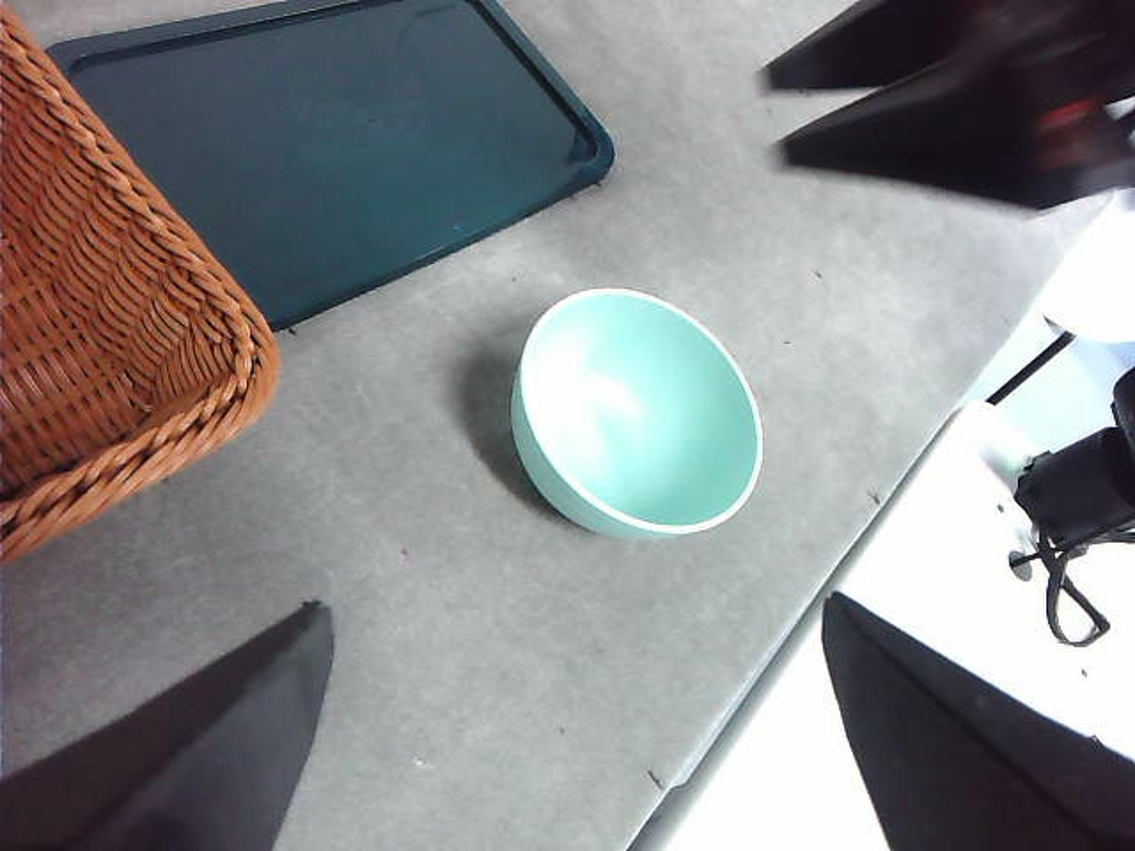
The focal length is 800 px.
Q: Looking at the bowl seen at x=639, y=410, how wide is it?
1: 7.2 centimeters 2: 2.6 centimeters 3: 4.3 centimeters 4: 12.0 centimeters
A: 4
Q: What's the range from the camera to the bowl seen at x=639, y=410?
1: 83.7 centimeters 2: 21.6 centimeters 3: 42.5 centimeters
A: 3
